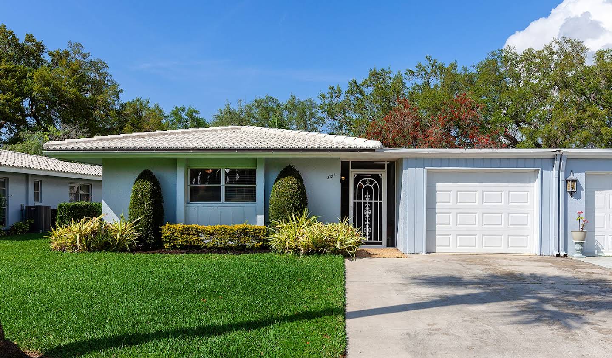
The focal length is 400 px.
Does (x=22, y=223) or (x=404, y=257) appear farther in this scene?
(x=22, y=223)

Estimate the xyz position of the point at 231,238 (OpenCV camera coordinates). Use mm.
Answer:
(-1945, 1561, 10383)

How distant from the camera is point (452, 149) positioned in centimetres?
1056

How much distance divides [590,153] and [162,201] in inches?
456

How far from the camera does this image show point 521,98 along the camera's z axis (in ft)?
79.0

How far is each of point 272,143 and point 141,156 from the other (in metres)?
3.56

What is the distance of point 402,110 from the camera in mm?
22641

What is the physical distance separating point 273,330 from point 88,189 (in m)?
19.4

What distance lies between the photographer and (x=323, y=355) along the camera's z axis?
3.94 m

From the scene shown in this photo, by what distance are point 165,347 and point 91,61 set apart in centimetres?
3697

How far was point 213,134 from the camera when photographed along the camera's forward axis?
42.3 ft

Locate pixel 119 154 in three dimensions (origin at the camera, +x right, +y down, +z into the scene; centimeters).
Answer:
(-505, -66, 1073)

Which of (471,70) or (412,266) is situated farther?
(471,70)

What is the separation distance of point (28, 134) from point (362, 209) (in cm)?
2506

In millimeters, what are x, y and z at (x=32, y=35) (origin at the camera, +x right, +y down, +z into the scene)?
(-20220, -10589, 29266)

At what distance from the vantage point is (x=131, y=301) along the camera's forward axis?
561 centimetres

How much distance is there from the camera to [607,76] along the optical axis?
856 inches

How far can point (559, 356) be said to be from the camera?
13.3 feet

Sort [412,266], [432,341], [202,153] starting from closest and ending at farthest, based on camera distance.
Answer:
[432,341] < [412,266] < [202,153]

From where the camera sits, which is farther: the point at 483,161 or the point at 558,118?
the point at 558,118

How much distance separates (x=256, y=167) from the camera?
440 inches

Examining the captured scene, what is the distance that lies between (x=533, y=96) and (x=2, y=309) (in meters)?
26.6

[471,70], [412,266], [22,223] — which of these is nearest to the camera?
[412,266]
